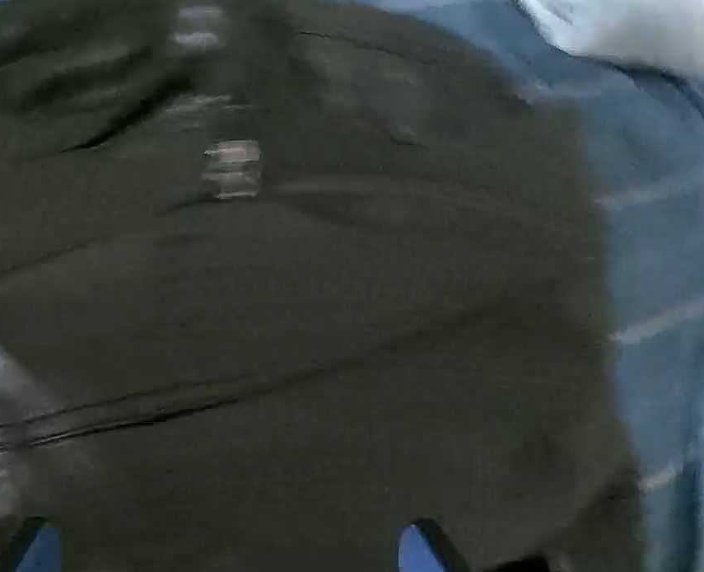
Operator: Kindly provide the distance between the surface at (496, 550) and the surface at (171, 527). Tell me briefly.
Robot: roughly 5in
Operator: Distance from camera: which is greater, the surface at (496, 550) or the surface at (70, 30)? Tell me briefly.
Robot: The surface at (70, 30) is the farther one.
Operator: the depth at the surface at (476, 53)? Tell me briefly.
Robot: Maybe 11in.
